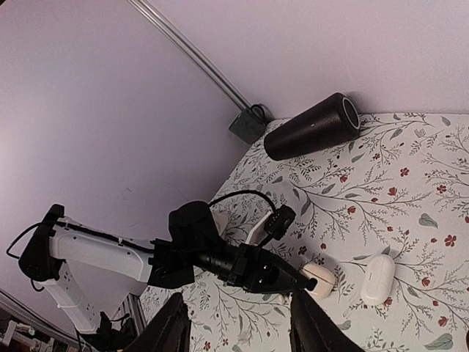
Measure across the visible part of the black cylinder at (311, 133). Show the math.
Physical span ≈ 8.3 cm
Opposite edges: (300, 113), (321, 149)
Span in pixels = √((321 − 300)² + (149 − 113)²) = 42 px
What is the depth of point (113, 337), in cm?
47.8
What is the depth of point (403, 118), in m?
0.397
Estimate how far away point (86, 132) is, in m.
0.607
